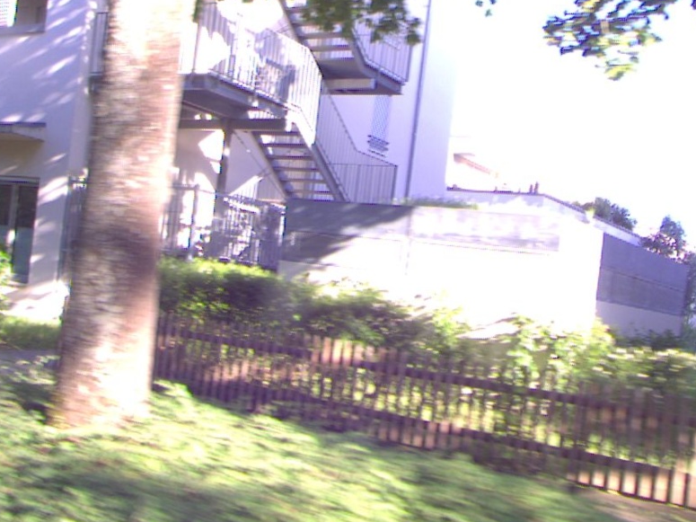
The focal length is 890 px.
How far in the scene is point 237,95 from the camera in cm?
1564

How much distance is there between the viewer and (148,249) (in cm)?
450

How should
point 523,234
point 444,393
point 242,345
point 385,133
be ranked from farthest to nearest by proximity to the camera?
point 385,133 → point 523,234 → point 242,345 → point 444,393

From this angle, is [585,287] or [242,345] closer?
[242,345]

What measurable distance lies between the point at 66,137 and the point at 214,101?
275 cm

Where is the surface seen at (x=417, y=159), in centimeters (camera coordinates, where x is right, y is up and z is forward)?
(207, 287, 2641)

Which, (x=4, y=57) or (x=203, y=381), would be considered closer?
(x=203, y=381)

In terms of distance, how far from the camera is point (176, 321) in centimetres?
960

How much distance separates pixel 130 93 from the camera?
4445mm

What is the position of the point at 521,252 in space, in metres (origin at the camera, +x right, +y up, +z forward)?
(2.24, 0.10, 11.35)

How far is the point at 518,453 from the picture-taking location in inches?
281

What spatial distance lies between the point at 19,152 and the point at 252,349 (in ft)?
34.0

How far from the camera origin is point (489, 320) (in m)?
11.5

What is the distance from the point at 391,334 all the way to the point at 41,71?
37.2 ft

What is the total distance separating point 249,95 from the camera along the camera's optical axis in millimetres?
15885

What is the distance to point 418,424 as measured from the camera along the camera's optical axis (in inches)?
301

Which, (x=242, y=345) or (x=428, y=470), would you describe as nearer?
(x=428, y=470)

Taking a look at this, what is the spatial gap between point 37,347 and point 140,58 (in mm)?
8853

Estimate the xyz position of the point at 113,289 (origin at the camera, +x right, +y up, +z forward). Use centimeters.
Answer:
(-114, -14, 441)

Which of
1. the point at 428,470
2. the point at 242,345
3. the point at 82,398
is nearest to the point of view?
the point at 82,398

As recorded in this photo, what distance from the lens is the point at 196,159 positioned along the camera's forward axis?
62.5ft

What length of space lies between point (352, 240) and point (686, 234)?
1775 inches

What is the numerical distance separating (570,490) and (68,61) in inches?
517
